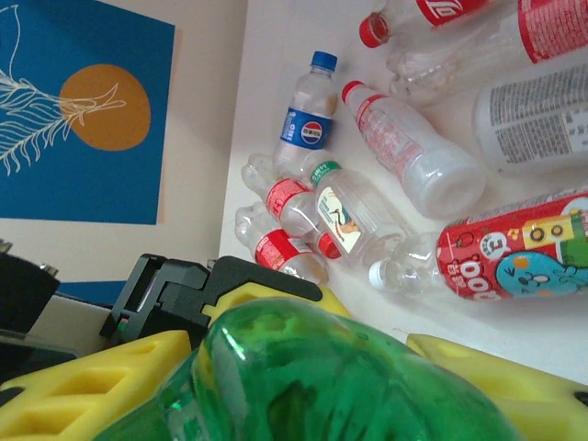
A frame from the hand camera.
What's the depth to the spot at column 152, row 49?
0.714 m.

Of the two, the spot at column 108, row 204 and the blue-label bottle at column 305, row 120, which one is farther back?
The spot at column 108, row 204.

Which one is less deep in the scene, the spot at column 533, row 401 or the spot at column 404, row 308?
The spot at column 533, row 401.

